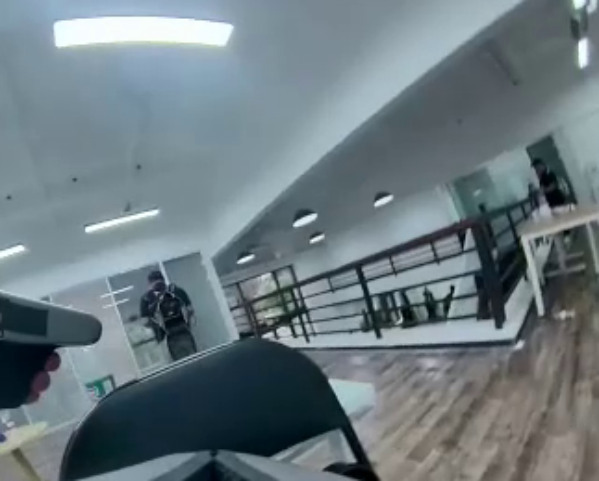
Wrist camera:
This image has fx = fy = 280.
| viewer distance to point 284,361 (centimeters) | 42.2 |
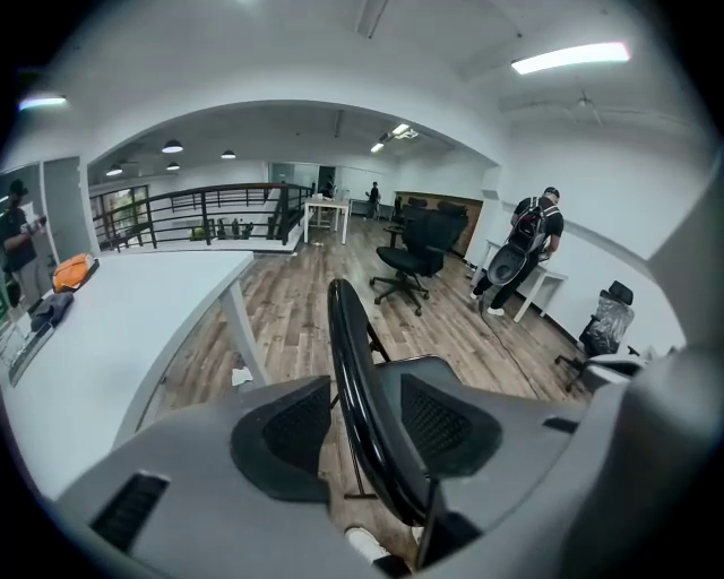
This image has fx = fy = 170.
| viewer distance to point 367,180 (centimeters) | 565.8 |
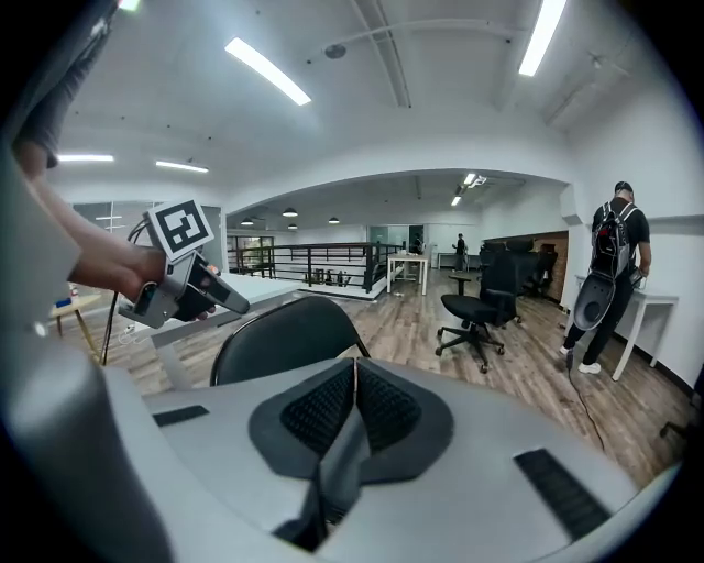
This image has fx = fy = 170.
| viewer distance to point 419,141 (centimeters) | 218.2 |
